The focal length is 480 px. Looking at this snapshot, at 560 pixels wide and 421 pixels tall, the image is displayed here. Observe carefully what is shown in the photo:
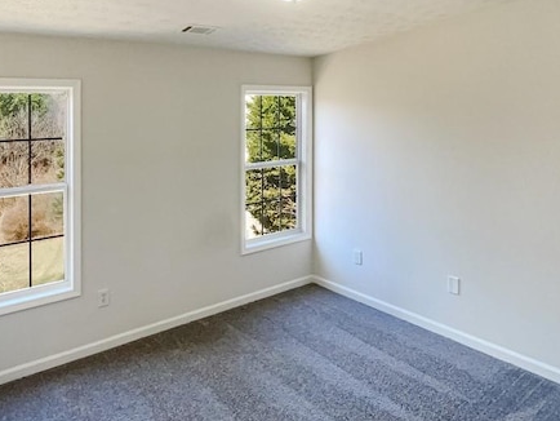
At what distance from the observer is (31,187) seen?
3.15 meters

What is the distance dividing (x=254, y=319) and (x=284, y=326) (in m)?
0.28

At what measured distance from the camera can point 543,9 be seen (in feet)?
10.0

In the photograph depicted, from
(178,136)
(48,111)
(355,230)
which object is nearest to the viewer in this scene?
(48,111)

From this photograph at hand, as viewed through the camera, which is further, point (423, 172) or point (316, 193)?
point (316, 193)

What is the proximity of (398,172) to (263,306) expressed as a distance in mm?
1659

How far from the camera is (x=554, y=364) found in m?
3.22

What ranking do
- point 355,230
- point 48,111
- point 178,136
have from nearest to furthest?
point 48,111, point 178,136, point 355,230

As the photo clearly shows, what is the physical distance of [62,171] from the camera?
3.30 m

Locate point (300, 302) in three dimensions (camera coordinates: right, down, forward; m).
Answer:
(0.18, 0.86, 4.49)

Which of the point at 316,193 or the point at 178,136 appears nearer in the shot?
the point at 178,136

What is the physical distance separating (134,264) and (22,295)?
826 millimetres

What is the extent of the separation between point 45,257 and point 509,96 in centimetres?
331

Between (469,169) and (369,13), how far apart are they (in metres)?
1.30

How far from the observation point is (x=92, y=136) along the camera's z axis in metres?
3.32

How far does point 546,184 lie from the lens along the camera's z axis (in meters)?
3.16

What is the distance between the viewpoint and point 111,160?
3442mm

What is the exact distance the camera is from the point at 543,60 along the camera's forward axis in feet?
10.2

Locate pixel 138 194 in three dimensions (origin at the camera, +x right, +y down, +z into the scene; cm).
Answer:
(-109, -12, 362)

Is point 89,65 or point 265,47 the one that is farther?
point 265,47

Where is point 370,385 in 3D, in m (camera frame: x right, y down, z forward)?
(0.57, 1.11, 3.10)

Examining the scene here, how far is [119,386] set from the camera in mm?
2988

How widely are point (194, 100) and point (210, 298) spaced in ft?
5.61
